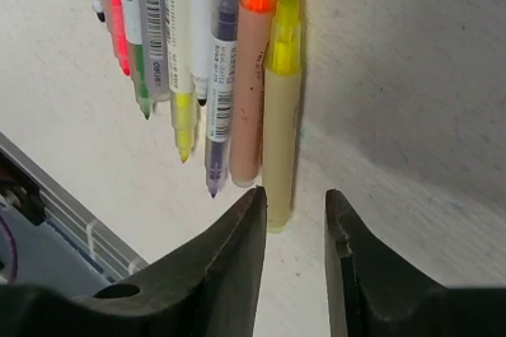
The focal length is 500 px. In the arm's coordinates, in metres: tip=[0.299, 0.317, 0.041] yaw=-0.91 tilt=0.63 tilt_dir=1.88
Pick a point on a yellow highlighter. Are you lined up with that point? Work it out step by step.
Yellow highlighter: pixel (281, 106)
Where the gripper would land if it went straight down: (339, 155)
Error right in the picture ≈ -0.015 m
Error up in the picture ≈ 0.019 m
Picture right, in the arm's axes = (cos(yaw), sin(yaw)) = (cos(-0.91), sin(-0.91)) = (0.614, -0.790)
Picture up, in the arm's axes = (-sin(yaw), cos(yaw)) = (0.790, 0.614)
Move = error right * picture right + error up * picture up = -0.015 * (0.614, -0.790) + 0.019 * (0.790, 0.614) = (0.006, 0.024) m
Target = tip + move = (0.299, 0.317) + (0.006, 0.024) = (0.305, 0.341) m
Distance to move = sqrt(0.006^2 + 0.024^2) = 0.025 m
Lined up (within 0.02 m)? 0.025 >= 0.02, so no
